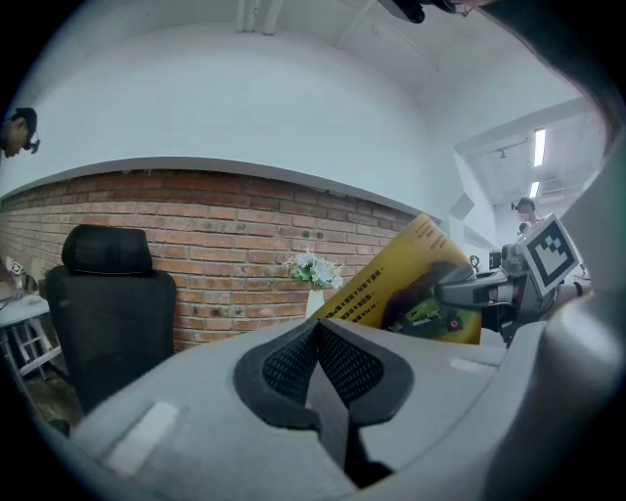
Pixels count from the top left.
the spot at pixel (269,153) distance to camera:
49.3 cm
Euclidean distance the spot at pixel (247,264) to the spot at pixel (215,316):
26.3 cm
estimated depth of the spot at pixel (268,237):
62.1 cm
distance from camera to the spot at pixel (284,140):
51.4 cm
